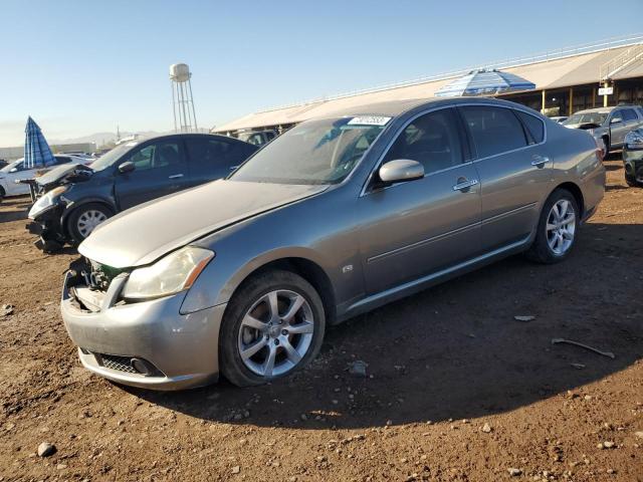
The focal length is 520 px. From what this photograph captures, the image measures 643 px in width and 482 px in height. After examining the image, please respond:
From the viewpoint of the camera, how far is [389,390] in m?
3.07

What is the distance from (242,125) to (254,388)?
64416 millimetres

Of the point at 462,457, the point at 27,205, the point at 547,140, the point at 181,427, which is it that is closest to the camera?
the point at 462,457

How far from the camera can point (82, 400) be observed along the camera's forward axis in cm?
327

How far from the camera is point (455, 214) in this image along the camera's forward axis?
404 cm

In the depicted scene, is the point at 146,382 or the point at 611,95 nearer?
the point at 146,382

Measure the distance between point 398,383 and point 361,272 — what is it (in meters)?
0.77

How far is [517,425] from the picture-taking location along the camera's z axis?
2645 mm

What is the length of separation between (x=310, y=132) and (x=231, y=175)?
79 centimetres

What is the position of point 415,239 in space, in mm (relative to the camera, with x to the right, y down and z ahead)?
(681, -11, 3781)

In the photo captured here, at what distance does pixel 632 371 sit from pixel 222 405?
7.94ft

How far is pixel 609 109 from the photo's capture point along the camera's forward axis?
1559 cm

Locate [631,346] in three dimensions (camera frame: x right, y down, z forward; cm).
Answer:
(200, 68, 337)

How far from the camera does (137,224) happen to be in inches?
140

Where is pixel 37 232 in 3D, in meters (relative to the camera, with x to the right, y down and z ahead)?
(-4.22, -0.13, 7.75)

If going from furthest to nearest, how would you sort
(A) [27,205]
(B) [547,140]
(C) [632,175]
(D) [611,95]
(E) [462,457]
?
(D) [611,95], (A) [27,205], (C) [632,175], (B) [547,140], (E) [462,457]

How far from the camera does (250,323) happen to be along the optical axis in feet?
10.1

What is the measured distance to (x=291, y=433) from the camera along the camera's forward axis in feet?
8.98

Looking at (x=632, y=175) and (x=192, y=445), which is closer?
(x=192, y=445)

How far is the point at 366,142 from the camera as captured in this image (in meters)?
3.84

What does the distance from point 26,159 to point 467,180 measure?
1519 cm

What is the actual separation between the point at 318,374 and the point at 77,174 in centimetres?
604

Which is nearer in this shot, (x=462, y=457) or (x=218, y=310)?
(x=462, y=457)
